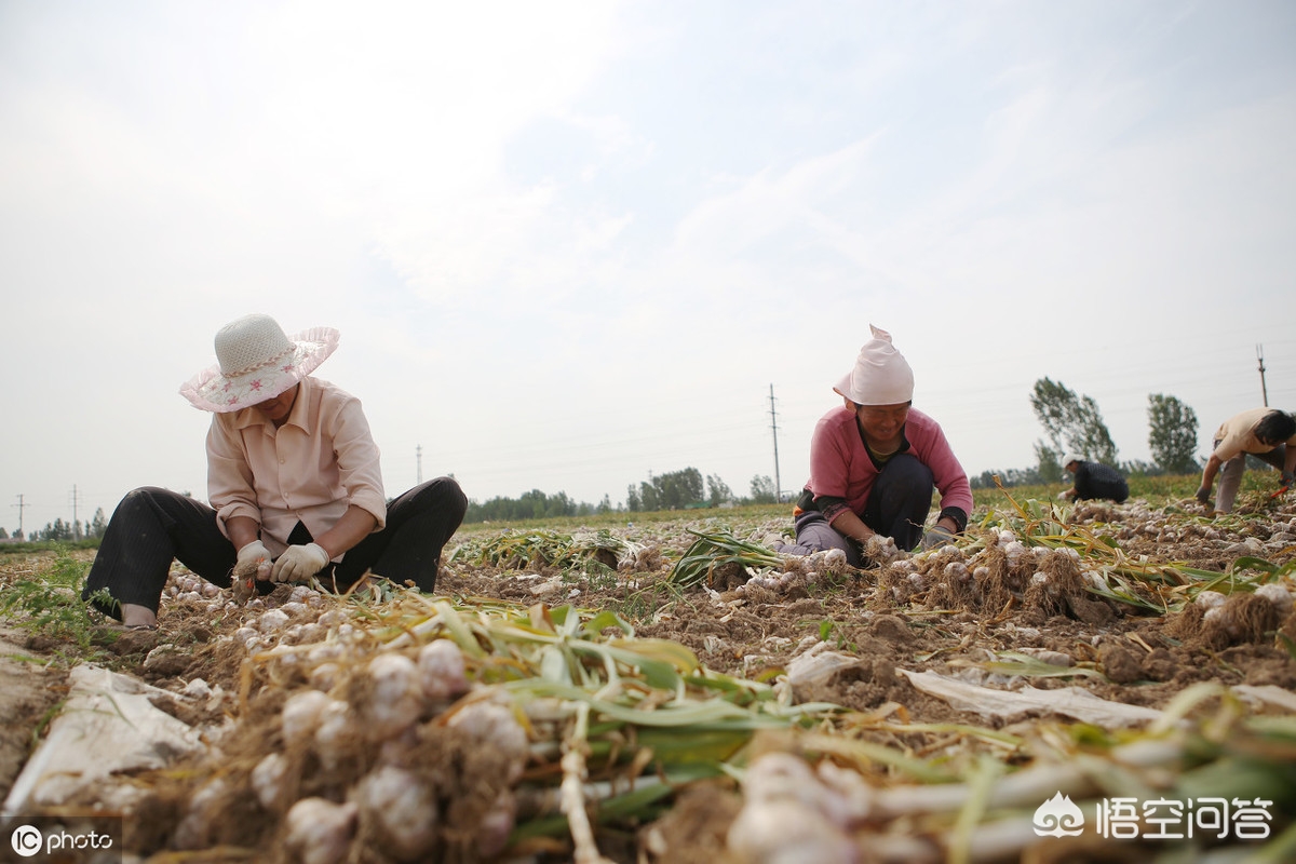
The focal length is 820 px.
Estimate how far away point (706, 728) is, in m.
0.923
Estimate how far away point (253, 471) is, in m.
2.158
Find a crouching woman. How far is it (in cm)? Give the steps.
Position in the image: (877, 467)
Opposite edges: (864, 565), (888, 335)
Span in pixels = √((888 − 864)² + (565 − 335)²) = 231 px
Physical span ≈ 71.8 cm
Depth = focal length × physical span ÷ span in pixels = 820 × 71.8 ÷ 231 = 254.9 cm
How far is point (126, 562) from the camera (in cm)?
183.4
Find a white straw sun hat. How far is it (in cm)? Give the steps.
Position in the image: (257, 363)
Opposite edges: (181, 395), (336, 331)
Span in pixels = √((336 − 181)² + (395 − 331)²) = 168 px
Physical span ≈ 40.7 cm
Depth = focal length × physical span ÷ span in pixels = 820 × 40.7 ÷ 168 = 198.7 cm
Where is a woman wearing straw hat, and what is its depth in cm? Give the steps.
Position in the image: (273, 486)
Opposite edges: (103, 540), (449, 478)
Span in pixels = √((449 − 103)² + (540 − 478)²) = 352 px
Physical span ≈ 90.6 cm
Depth = focal length × physical span ÷ span in pixels = 820 × 90.6 ÷ 352 = 211.1 cm
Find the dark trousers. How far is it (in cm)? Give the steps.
Position in the image: (214, 554)
Opposite edges: (95, 557), (458, 526)
Span in pixels = √((458 − 95)² + (557 − 526)²) = 364 px
Physical span ≈ 92.8 cm
Depth = focal length × physical span ÷ span in pixels = 820 × 92.8 ÷ 364 = 209.1 cm
